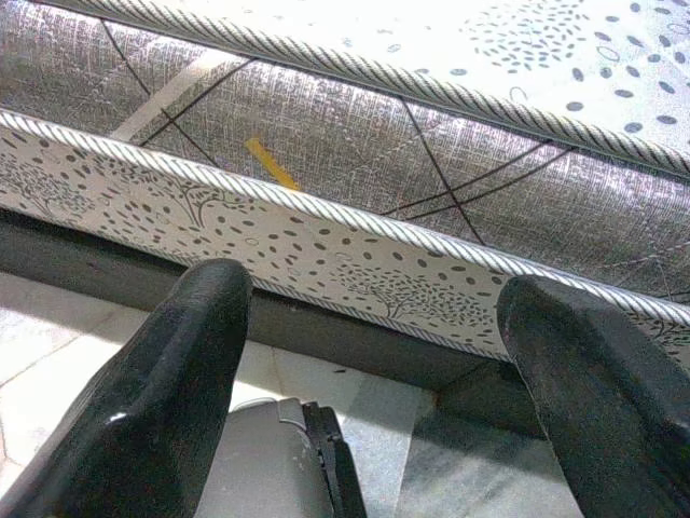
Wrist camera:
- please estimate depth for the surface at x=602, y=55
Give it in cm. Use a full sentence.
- Seen from the camera, the surface at x=602, y=55 lies at a depth of 20.0 centimeters.
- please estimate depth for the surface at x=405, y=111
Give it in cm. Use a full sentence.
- Seen from the camera, the surface at x=405, y=111 lies at a depth of 18.5 centimeters.
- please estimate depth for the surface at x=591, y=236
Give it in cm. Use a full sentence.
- Seen from the camera, the surface at x=591, y=236 lies at a depth of 19.4 centimeters.
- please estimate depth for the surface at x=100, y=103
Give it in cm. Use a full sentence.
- Seen from the camera, the surface at x=100, y=103 lies at a depth of 21.2 centimeters.
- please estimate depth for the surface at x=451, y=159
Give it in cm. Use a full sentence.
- Seen from the camera, the surface at x=451, y=159 lies at a depth of 18.9 centimeters.
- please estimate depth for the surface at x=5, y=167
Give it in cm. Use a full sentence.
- Seen from the camera, the surface at x=5, y=167 lies at a depth of 28.0 centimeters.
